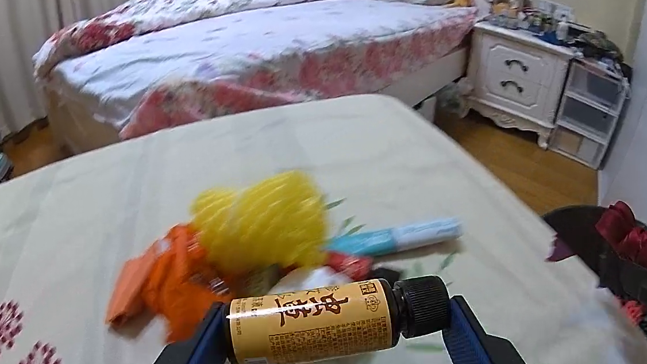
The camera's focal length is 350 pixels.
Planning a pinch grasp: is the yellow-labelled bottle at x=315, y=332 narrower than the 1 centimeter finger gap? no
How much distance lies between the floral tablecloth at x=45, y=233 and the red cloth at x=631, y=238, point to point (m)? I'd say 0.442 meters.
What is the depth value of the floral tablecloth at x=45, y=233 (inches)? It's 9.4 inches away.
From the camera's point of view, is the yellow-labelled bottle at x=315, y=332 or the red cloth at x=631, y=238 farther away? The red cloth lies farther out.
